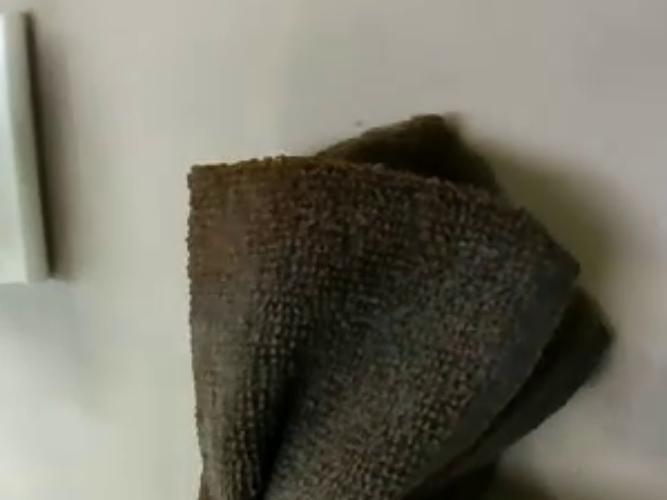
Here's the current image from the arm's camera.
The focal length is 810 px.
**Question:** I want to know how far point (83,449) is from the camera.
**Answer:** 0.315 metres.

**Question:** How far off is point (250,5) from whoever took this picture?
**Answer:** 0.208 metres.

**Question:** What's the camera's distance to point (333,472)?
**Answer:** 0.121 metres.

